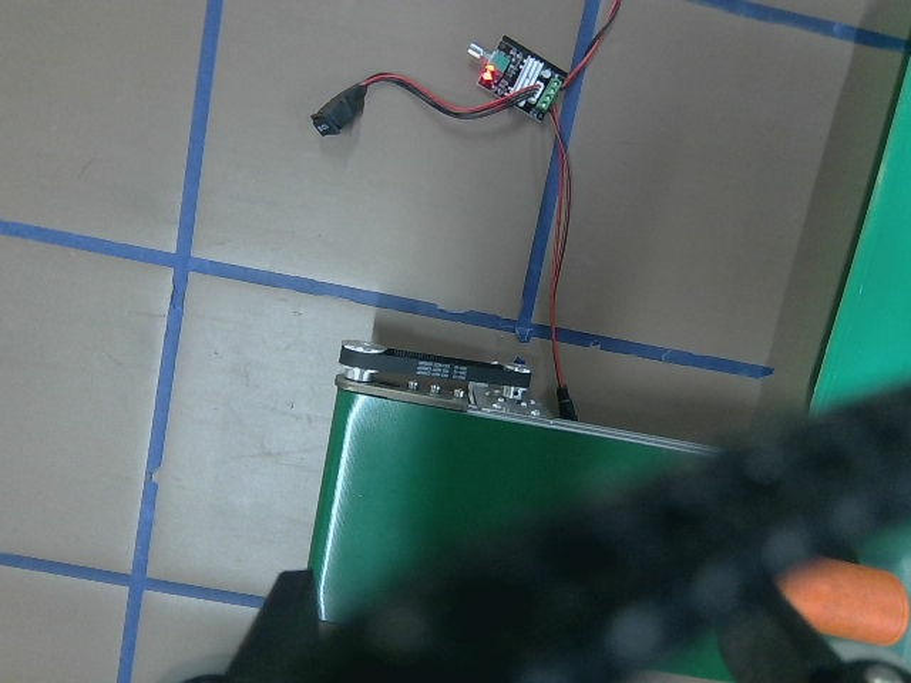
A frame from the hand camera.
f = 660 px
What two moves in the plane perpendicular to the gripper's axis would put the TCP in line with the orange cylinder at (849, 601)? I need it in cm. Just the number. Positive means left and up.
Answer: -21.7, -12.0
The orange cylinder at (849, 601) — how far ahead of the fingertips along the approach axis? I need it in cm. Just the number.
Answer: 21.9
